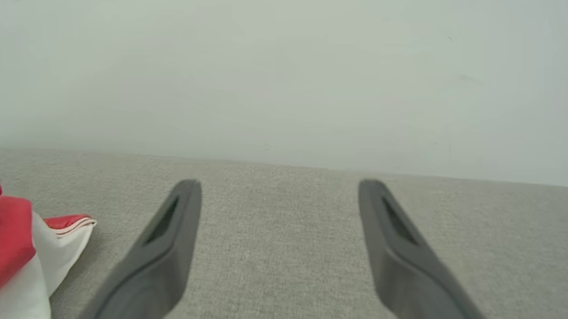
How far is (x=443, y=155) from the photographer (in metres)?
0.598

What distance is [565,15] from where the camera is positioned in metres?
0.500

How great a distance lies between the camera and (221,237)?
0.308 meters

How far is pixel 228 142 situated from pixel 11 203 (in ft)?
1.372

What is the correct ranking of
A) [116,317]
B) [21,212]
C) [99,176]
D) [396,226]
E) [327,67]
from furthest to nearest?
[327,67] → [99,176] → [21,212] → [396,226] → [116,317]

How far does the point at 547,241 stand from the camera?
32.7 cm

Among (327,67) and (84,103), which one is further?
(84,103)

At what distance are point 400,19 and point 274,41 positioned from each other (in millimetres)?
170

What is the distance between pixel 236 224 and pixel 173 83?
13.72 inches

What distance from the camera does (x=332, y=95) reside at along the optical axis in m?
0.578

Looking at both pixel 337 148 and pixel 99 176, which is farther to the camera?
pixel 337 148

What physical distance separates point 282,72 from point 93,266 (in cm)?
38.5

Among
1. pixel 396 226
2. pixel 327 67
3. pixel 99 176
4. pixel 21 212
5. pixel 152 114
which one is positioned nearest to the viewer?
pixel 396 226

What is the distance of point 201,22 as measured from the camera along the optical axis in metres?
0.556

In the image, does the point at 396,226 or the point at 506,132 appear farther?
the point at 506,132

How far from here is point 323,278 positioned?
0.888 feet

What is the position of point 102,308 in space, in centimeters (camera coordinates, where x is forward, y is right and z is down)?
(6.9, -3.3, 2.7)

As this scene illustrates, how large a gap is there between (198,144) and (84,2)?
0.863ft

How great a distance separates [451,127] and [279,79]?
0.850ft

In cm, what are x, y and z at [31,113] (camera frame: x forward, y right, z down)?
(65.1, -42.6, -7.9)

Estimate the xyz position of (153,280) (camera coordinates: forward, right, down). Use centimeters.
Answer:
(7.8, -2.6, 2.4)

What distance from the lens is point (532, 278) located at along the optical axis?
284 millimetres

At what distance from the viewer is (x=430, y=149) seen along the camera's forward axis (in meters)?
0.596
